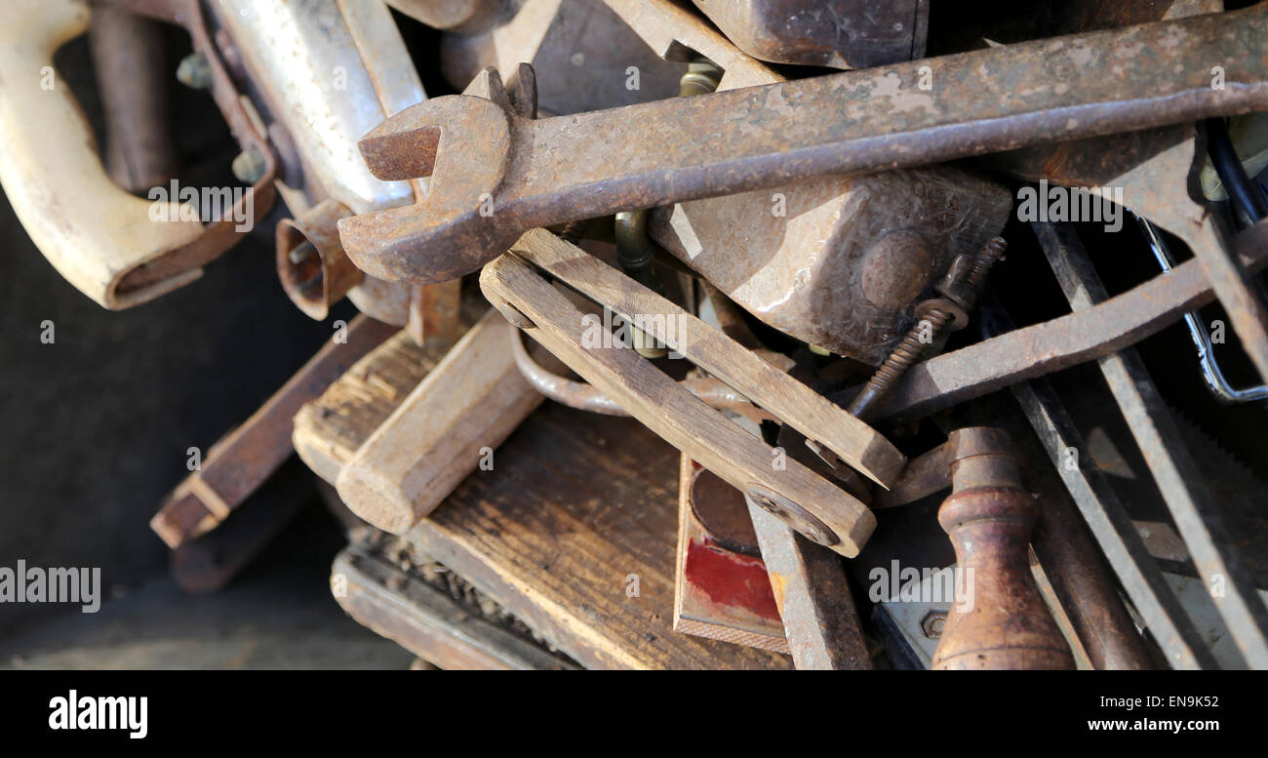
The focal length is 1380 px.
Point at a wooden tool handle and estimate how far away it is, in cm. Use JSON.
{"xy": [994, 564], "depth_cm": 38.7}
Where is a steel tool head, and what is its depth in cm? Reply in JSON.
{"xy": [449, 199], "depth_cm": 39.6}
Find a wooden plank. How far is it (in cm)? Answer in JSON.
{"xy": [545, 520], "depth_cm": 50.7}
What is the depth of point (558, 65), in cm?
47.2
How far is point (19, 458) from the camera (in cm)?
65.4
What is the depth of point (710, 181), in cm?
38.7
